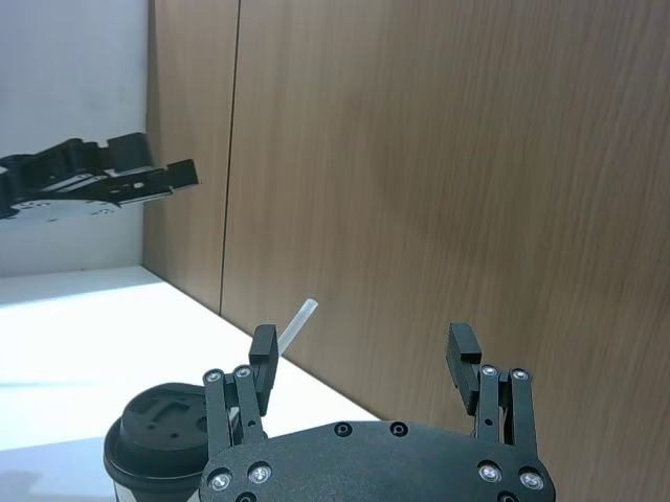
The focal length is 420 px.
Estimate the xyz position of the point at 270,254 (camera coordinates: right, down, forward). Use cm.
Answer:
(-9.2, 0.6, 58.9)

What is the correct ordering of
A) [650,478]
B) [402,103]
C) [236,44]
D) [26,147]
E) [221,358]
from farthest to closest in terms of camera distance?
[26,147], [236,44], [221,358], [402,103], [650,478]

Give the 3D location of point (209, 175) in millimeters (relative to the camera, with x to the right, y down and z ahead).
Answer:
(-212, -127, 698)

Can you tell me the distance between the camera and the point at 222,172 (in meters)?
0.669

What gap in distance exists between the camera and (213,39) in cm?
66.1

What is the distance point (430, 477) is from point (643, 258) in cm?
25.8

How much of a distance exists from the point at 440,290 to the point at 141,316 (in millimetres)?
495

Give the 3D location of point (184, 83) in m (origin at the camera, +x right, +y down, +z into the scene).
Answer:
(-0.273, -0.303, 0.744)

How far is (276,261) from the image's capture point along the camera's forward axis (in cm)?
57.9

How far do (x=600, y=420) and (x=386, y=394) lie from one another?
0.206 m

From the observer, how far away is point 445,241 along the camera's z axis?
384 millimetres

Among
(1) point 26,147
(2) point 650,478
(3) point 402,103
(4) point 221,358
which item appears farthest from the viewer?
(1) point 26,147

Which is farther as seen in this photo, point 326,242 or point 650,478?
point 326,242

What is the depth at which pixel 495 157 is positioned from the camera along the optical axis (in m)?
0.344

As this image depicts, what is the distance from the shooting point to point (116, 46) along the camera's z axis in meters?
0.815

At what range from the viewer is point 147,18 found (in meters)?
0.836

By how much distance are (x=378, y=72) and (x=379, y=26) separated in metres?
0.046

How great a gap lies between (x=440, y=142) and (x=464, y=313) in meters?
0.158

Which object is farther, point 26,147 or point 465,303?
point 26,147

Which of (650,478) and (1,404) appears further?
(1,404)

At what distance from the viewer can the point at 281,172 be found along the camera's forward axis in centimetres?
55.8

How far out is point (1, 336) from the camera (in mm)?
539

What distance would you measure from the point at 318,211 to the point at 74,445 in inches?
13.37
